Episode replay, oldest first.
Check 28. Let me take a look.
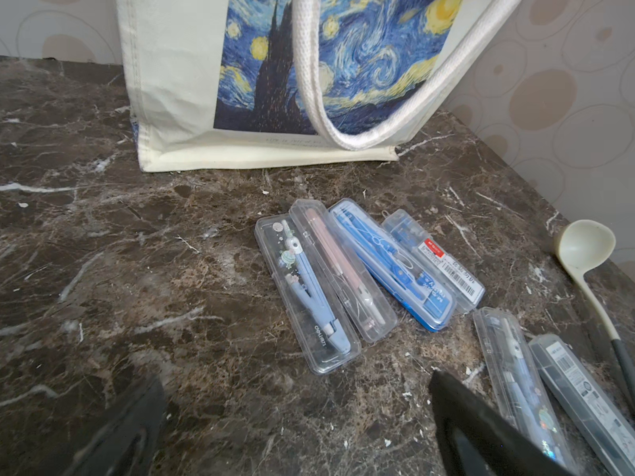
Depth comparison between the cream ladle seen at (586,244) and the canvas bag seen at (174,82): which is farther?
In this photo, of the cream ladle seen at (586,244) and the canvas bag seen at (174,82), the more distant one is the cream ladle.
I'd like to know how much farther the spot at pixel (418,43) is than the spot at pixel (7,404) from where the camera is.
The extra depth of the spot at pixel (418,43) over the spot at pixel (7,404) is 12.7 cm.
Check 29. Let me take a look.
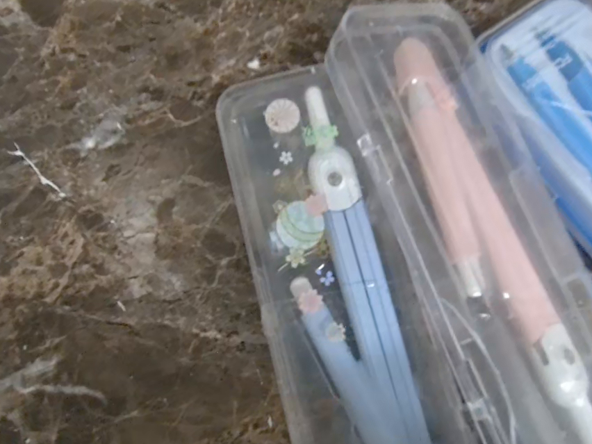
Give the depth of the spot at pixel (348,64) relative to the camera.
The distance from the camera to the spot at pixel (348,64) is 14.6 cm.
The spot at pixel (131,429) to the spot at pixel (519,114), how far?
The direct distance between the spot at pixel (131,429) and the spot at pixel (519,114) works out to 14.4 cm.
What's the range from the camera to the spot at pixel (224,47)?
The distance from the camera to the spot at pixel (224,47) comes out to 17.1 cm.
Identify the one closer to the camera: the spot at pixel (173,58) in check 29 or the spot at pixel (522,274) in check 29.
Measured from the camera, the closer of the spot at pixel (173,58) in check 29 and the spot at pixel (522,274) in check 29 is the spot at pixel (522,274) in check 29.
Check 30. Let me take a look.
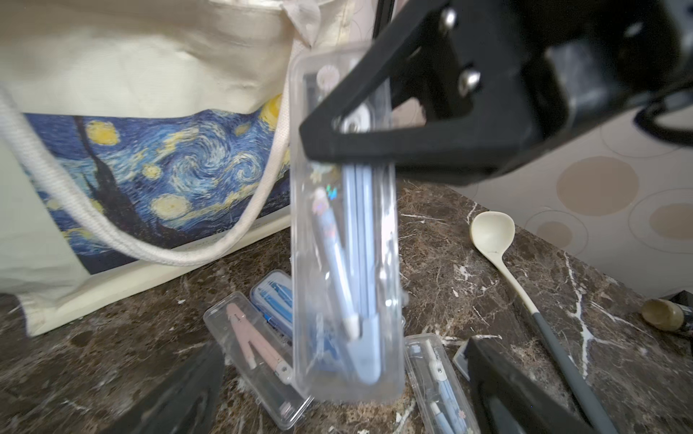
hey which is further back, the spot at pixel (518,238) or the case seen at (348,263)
Of the spot at pixel (518,238) and the case seen at (348,263), the camera is farther from the spot at pixel (518,238).
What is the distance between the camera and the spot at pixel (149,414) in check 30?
Measured from the camera, the spot at pixel (149,414) in check 30 is 6.1 cm away.
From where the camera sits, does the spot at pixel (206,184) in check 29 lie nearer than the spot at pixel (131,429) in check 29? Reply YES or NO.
NO.
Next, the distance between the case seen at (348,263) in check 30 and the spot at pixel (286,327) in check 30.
From the case seen at (348,263) in check 30 to the spot at pixel (286,327) in check 30 it is 19.8 cm.
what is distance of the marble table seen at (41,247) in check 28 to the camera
The marble table seen at (41,247) in check 28 sits 18.2 cm from the camera.
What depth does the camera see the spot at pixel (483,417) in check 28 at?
The spot at pixel (483,417) in check 28 lies at roughly 7.5 cm from the camera.
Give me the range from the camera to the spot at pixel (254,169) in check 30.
The depth at the spot at pixel (254,169) in check 30 is 27.2 cm.
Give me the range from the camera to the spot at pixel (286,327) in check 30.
The spot at pixel (286,327) in check 30 is at a depth of 26.0 cm.
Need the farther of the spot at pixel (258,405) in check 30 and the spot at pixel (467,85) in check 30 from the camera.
Comparing the spot at pixel (258,405) in check 30 with the spot at pixel (467,85) in check 30, the object at greater depth is the spot at pixel (258,405) in check 30.
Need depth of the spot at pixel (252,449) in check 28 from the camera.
The range from the camera to the spot at pixel (252,449) in check 28 is 16.7 cm.
